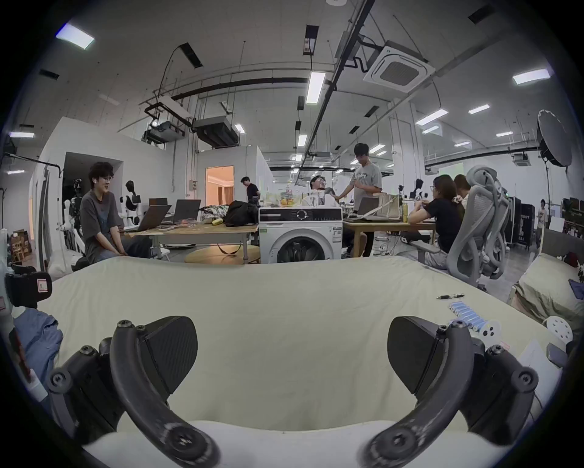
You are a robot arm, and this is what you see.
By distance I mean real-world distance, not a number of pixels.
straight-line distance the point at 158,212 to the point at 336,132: 886.5 centimeters
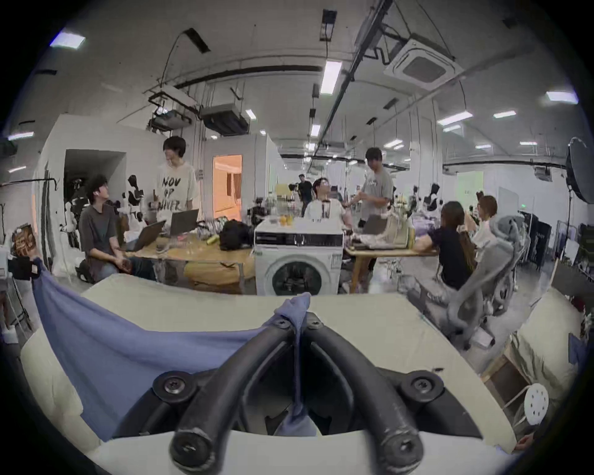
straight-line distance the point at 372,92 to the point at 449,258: 675.8 centimeters
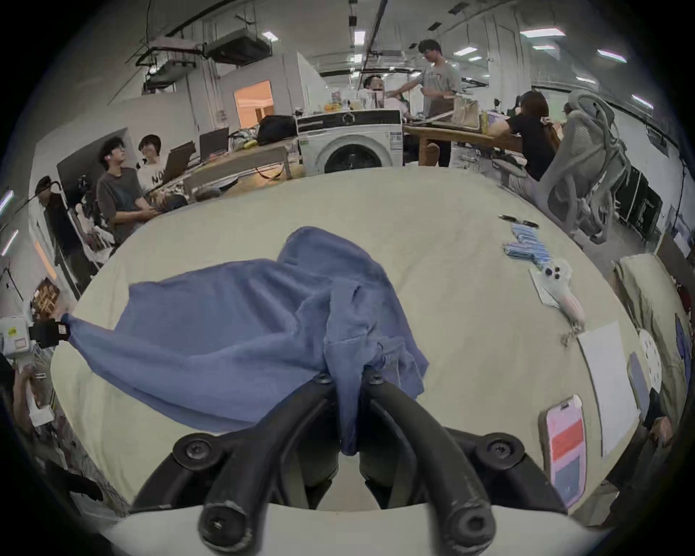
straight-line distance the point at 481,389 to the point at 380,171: 83.9 centimeters
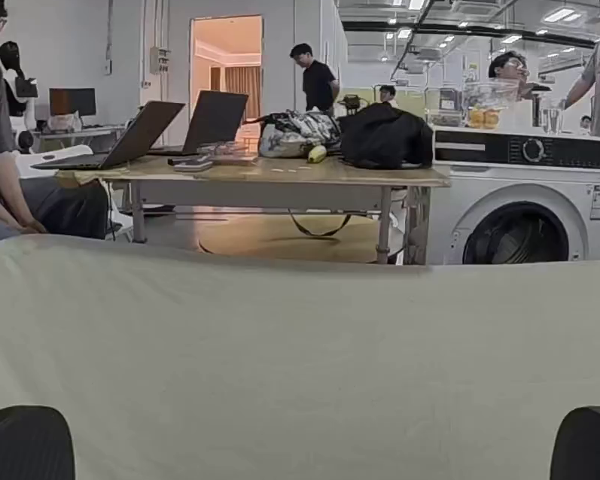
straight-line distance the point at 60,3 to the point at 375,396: 598.8 centimeters
